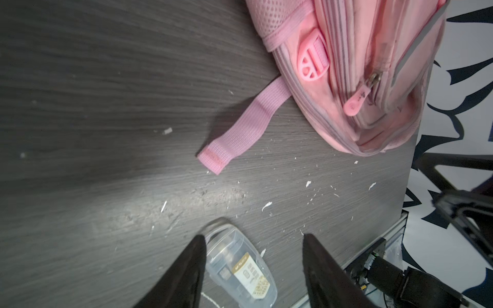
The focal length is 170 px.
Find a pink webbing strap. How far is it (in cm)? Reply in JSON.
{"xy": [230, 145], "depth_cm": 14.9}
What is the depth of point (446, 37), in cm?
51.2
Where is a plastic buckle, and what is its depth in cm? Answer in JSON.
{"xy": [314, 63], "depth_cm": 15.8}
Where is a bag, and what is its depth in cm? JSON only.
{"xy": [353, 50], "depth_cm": 14.4}
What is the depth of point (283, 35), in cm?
12.7
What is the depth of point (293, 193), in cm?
23.1
